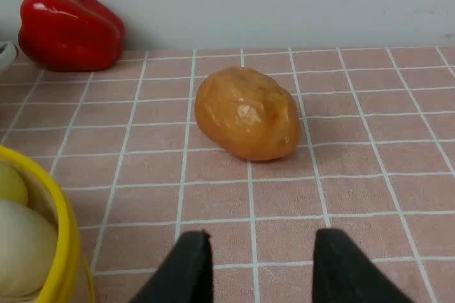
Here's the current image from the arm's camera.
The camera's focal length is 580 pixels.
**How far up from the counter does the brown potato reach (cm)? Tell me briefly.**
Its top is 5.9 centimeters up.

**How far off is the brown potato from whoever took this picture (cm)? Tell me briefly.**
The depth is 39.1 centimeters.

